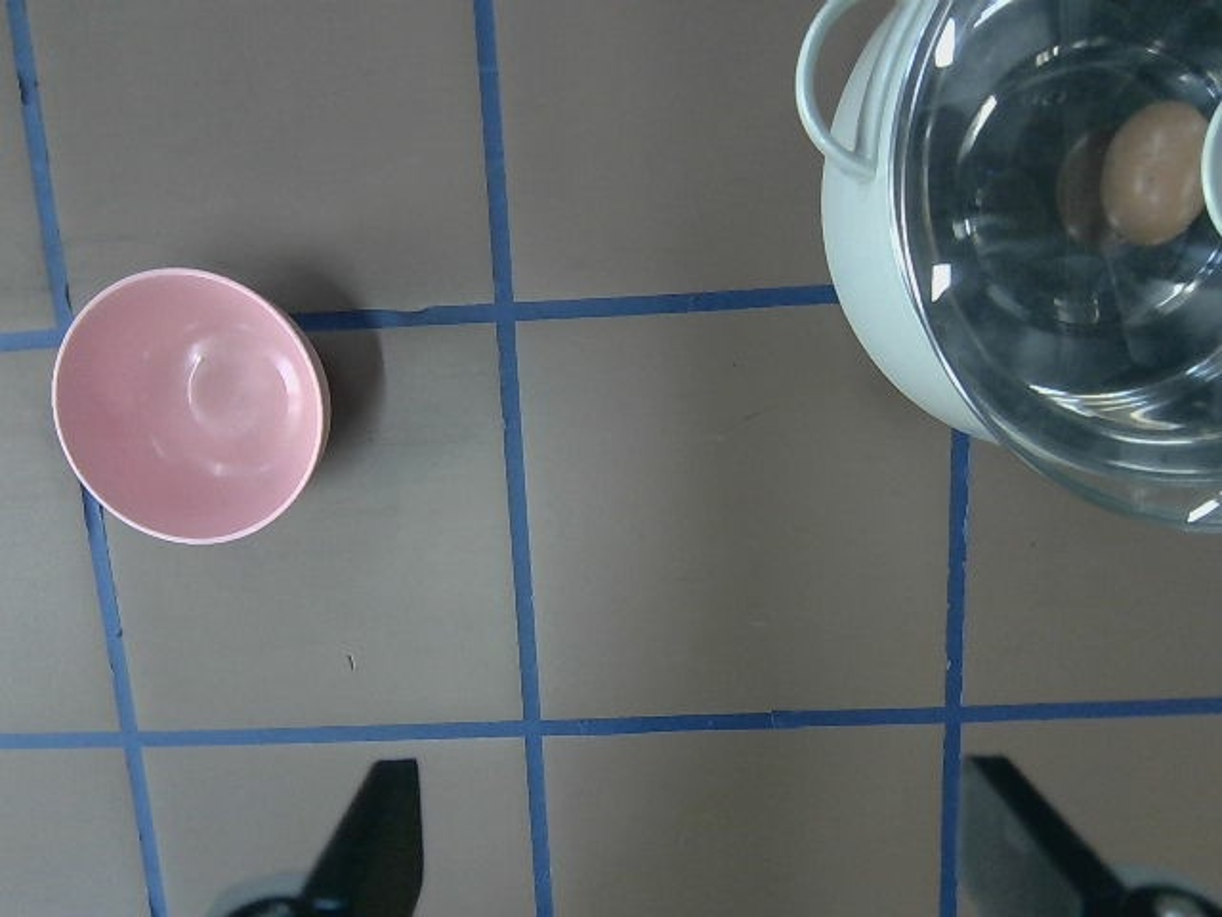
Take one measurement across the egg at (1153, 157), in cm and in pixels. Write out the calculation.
True span ~ 5.8 cm
Endpoints: (1149, 245), (1156, 104)
Apparent span = sqrt((1156 - 1149)**2 + (245 - 104)**2) = 141 px
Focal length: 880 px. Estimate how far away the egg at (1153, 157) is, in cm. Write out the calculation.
Distance = focal length * true span / apparent span = 880 * 5.8 / 141 = 36.2 cm
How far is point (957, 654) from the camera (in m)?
0.493
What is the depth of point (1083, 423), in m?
0.350
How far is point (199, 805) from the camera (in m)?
0.531
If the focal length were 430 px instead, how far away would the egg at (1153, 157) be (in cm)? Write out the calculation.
Distance = focal length * true span / apparent span = 430 * 5.8 / 141 = 17.7 cm
